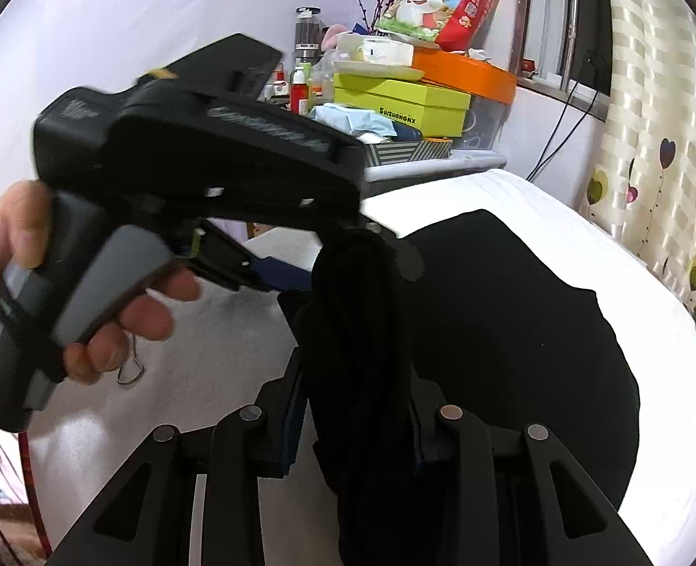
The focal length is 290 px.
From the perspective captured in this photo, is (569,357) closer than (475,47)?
Yes

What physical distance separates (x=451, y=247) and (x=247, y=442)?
0.170 metres

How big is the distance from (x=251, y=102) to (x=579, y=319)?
0.222 m

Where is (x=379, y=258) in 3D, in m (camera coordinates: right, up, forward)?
(0.008, 0.007, 0.078)

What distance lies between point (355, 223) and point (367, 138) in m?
0.358

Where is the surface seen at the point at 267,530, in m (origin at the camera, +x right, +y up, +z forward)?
(-0.034, -0.105, 0.088)

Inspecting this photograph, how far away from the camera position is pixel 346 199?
0.255 ft

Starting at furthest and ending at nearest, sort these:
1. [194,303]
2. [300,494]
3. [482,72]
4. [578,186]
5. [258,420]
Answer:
[578,186]
[482,72]
[194,303]
[300,494]
[258,420]

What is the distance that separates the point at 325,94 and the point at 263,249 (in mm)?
568

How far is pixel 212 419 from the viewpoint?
0.401 ft

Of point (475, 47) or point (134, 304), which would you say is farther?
point (475, 47)

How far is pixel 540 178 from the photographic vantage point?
0.551 metres

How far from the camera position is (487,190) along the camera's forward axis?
0.356 m

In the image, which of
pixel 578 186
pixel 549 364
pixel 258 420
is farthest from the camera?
pixel 578 186

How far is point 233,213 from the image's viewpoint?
0.291ft

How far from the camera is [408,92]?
0.415 meters

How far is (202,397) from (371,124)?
0.431 meters

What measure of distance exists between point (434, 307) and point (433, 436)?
0.101 m

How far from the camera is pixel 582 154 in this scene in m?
0.441

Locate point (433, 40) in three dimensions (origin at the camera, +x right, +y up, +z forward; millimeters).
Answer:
(171, 485, 419)

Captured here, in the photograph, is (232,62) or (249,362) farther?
(249,362)

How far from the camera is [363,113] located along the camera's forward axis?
1.328 feet

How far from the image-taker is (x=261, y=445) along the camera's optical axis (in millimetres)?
65
